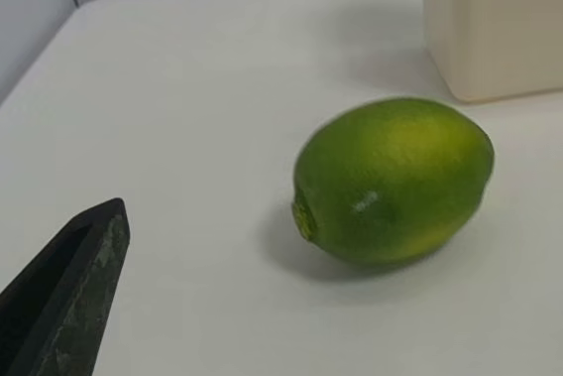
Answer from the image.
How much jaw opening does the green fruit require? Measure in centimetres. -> 8.1 cm
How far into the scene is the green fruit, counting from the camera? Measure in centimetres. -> 25.5 cm
